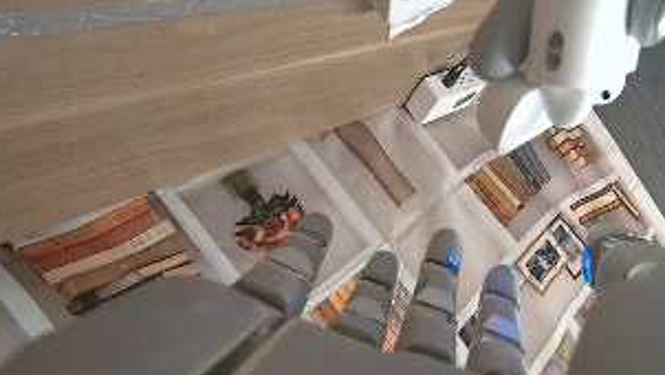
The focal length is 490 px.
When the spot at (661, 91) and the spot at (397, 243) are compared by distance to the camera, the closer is the spot at (397, 243).
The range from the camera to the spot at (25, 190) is 53 centimeters.
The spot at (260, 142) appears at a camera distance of 69 centimeters.
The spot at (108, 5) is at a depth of 41 centimeters.
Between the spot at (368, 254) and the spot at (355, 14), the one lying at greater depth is the spot at (368, 254).
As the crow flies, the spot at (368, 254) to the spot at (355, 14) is 29 centimeters.
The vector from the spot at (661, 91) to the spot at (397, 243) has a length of 142 centimeters.
